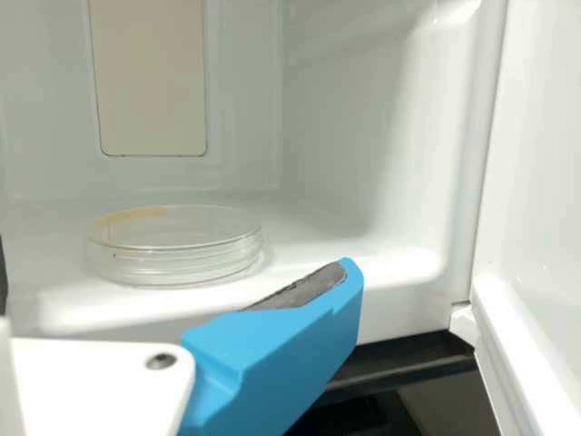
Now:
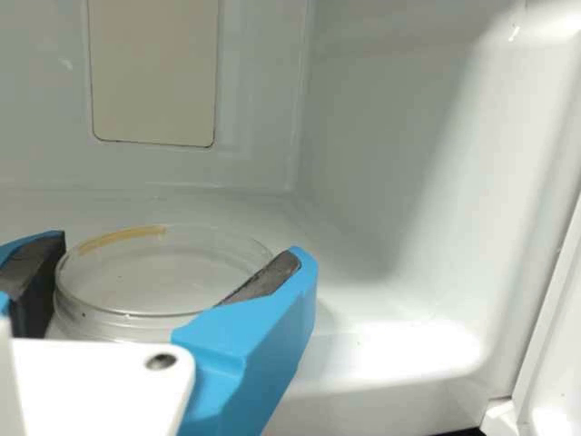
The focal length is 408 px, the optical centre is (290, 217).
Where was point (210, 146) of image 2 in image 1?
[203, 155]
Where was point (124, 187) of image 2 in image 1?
[130, 196]
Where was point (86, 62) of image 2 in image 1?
[92, 88]
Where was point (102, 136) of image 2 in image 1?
[109, 152]
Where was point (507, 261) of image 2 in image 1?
[449, 188]
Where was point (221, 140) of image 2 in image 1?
[213, 148]
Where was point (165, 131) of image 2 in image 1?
[164, 143]
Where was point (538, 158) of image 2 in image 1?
[459, 107]
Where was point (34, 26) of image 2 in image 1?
[45, 61]
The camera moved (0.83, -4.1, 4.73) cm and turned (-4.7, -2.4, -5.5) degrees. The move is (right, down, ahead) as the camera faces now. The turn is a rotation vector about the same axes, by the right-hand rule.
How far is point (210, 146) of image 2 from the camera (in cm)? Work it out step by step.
In image 1: (203, 155)
Lens distortion: small
With the camera's turn undone = (203, 155) rotated by (4.7, 2.4, 5.5) degrees = (227, 114)
Shift in y = 114 - 146 = -32 px
Pixels from centre = 114 - 217 = -103 px
Depth = (focal length * move down - pixels from centre * move ahead) / shift = (408 * (-4.1) - (-103) * 4.73) / (-32) = (-1672.8 - (-487.19)) / (-32) = -1185.61 / (-32) = 37.1 cm
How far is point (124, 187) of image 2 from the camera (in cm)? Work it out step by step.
In image 1: (130, 196)
Lens distortion: small
With the camera's turn undone = (130, 196) rotated by (4.7, 2.4, 5.5) degrees = (152, 148)
Shift in y = 148 - 187 = -39 px
Pixels from centre = 148 - 217 = -69 px
Depth = (focal length * move down - pixels from centre * move ahead) / shift = (408 * (-4.1) - (-69) * 4.73) / (-39) = (-1672.8 - (-326.37)) / (-39) = -1346.43 / (-39) = 34.5 cm
